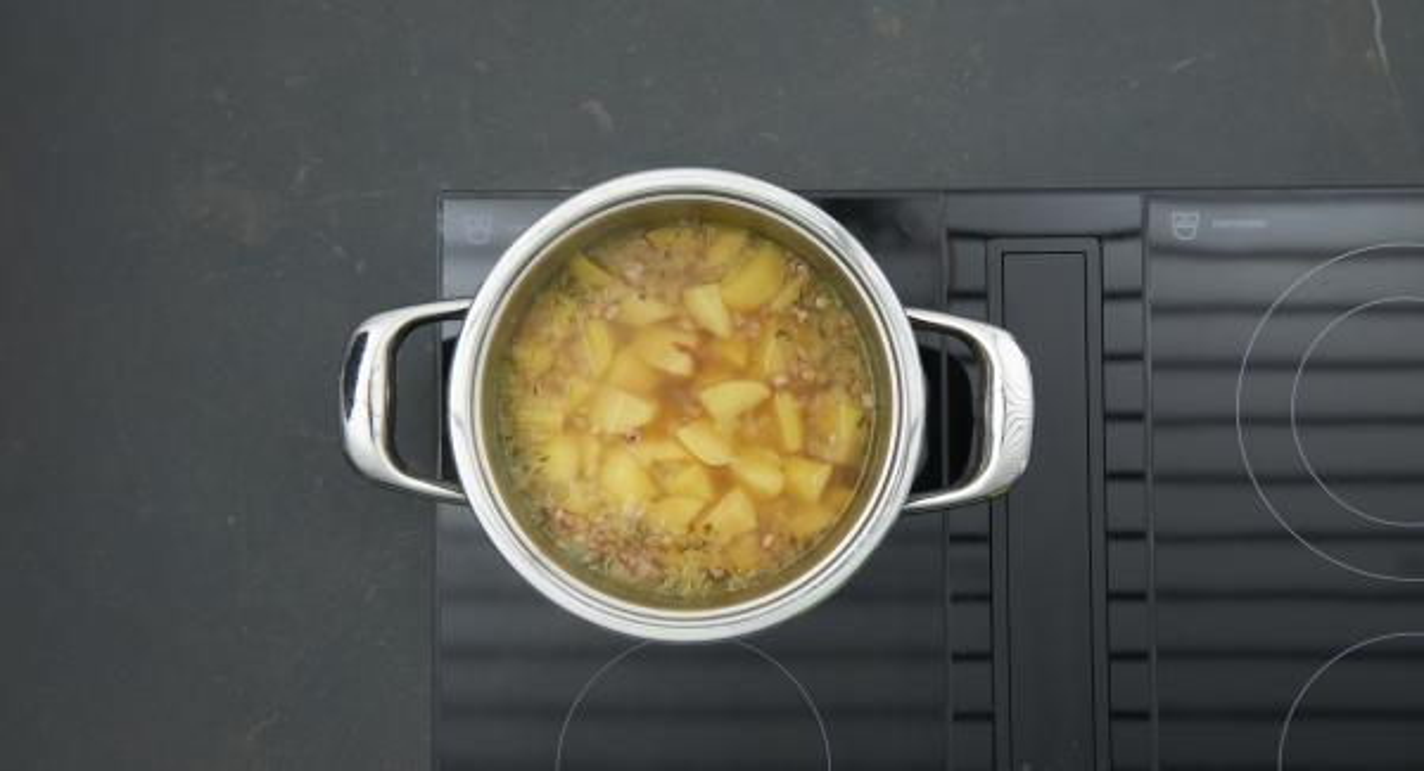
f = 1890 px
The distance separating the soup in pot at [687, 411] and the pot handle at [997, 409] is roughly 173 millimetres.
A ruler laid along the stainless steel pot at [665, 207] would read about 373 millimetres.
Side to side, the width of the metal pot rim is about 254 millimetres.
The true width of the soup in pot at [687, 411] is 213 millimetres.
